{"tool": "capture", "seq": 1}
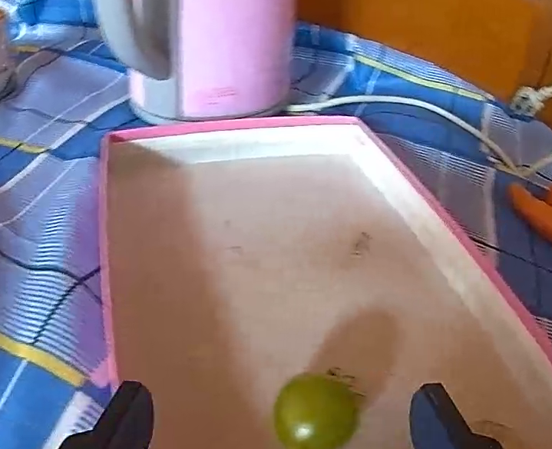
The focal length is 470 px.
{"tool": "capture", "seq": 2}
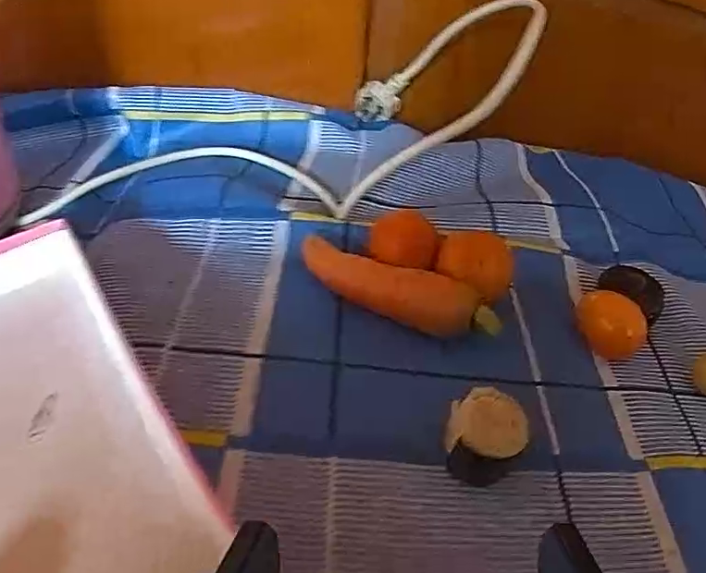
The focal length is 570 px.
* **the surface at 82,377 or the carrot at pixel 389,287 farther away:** The carrot at pixel 389,287
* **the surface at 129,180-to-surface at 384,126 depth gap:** 6.7 centimetres
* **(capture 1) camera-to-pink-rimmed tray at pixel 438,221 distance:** 26.5 centimetres
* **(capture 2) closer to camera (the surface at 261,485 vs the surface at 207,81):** The surface at 261,485
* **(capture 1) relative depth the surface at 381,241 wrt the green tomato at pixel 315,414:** 12.5 centimetres
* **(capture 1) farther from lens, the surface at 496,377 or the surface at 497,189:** The surface at 497,189
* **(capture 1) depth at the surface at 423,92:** 49.0 centimetres
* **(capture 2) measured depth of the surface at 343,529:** 18.6 centimetres
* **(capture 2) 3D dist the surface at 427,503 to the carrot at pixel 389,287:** 10.7 centimetres
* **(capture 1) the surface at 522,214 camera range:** 33.1 centimetres
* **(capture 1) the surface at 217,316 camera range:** 22.3 centimetres
